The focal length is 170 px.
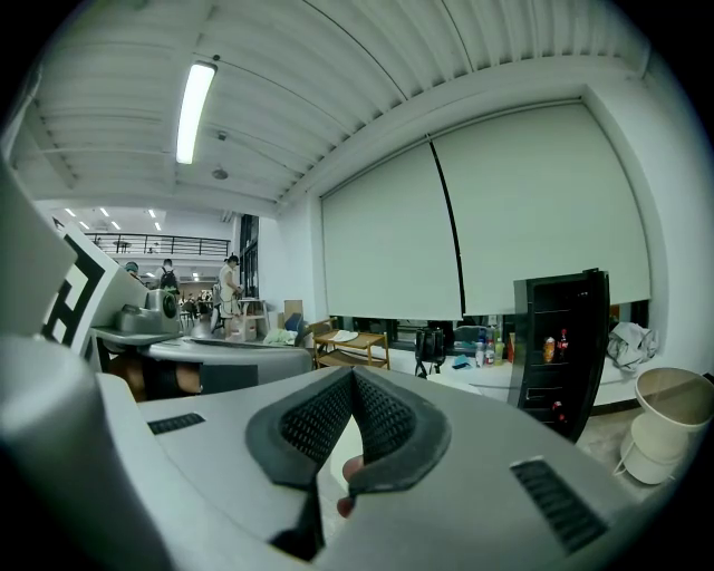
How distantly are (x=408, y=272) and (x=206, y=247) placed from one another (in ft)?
26.568

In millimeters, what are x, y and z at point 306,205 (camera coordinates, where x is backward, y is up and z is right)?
(-2299, 1111, -724)

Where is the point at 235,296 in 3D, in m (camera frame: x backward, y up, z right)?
(-2.594, -0.251, -2.094)

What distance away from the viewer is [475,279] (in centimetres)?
114.1

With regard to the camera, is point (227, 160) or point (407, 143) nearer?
point (407, 143)

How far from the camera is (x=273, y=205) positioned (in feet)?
9.241

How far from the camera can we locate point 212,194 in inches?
78.26

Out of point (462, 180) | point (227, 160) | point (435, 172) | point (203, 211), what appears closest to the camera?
point (462, 180)

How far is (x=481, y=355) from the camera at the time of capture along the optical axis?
101.0 cm

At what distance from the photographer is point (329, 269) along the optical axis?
2.236 metres

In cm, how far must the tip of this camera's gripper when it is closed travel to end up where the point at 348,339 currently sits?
128.1

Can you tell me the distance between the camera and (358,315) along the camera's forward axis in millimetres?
1919

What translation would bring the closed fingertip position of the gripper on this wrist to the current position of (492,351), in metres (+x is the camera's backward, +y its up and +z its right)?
(-0.879, -0.460, 1.005)

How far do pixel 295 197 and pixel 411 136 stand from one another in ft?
6.091

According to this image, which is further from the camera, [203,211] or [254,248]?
[203,211]

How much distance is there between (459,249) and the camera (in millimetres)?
1224

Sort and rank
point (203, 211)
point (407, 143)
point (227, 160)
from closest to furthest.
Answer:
point (407, 143) → point (227, 160) → point (203, 211)

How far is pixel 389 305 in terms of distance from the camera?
1.647 meters

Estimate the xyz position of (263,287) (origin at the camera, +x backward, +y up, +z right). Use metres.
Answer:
(-3.389, -0.117, -1.983)

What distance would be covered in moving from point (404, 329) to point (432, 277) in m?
1.147

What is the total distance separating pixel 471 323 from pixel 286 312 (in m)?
2.771

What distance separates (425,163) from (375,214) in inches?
28.42

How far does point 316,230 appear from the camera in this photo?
2.270m

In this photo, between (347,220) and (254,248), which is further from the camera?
(254,248)

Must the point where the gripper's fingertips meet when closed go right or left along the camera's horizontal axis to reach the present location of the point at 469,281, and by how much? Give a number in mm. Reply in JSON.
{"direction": "right", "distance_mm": 888}

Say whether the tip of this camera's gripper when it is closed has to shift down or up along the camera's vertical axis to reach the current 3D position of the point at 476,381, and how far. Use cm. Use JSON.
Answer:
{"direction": "down", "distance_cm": 65.5}

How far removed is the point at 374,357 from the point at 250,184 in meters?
2.909
